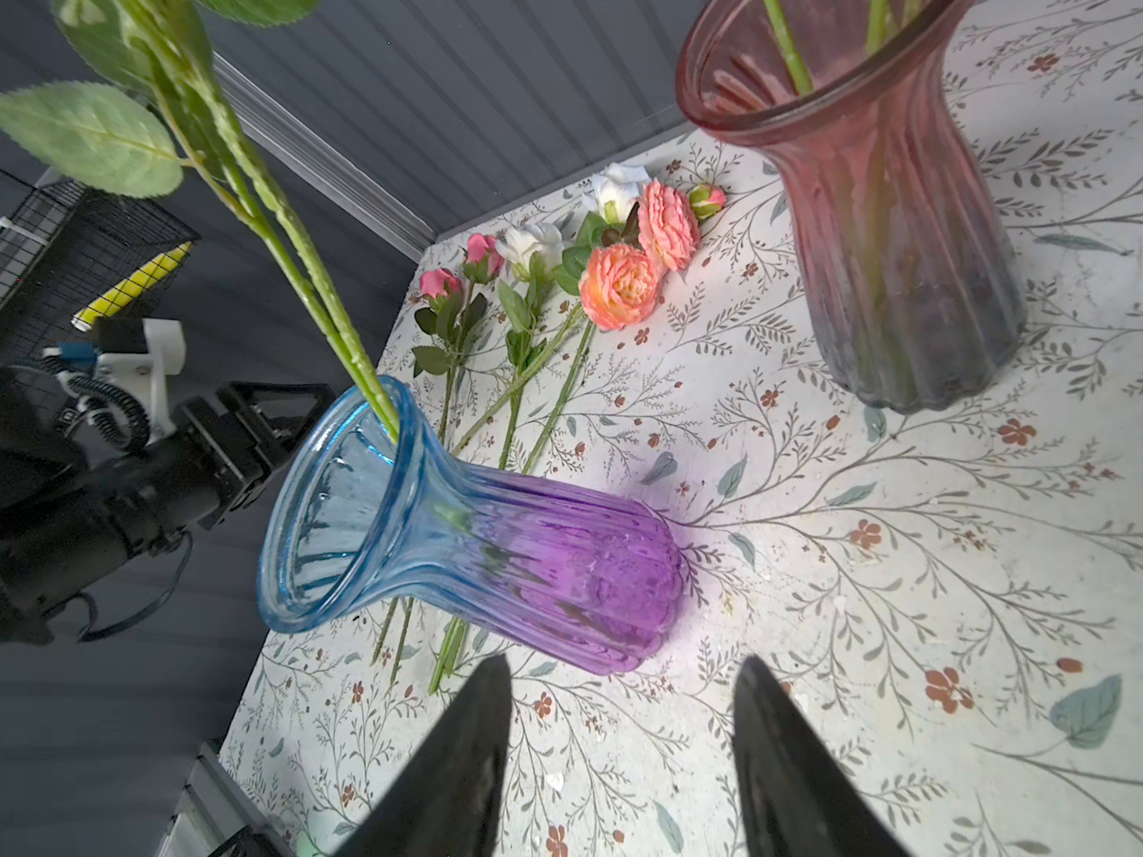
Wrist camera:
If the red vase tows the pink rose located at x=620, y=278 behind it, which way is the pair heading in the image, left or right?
Right.
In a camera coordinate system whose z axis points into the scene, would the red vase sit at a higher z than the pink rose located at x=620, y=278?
No.
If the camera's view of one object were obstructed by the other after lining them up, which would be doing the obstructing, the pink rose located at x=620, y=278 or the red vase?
The red vase.
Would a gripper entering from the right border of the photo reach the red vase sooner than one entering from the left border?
Yes.
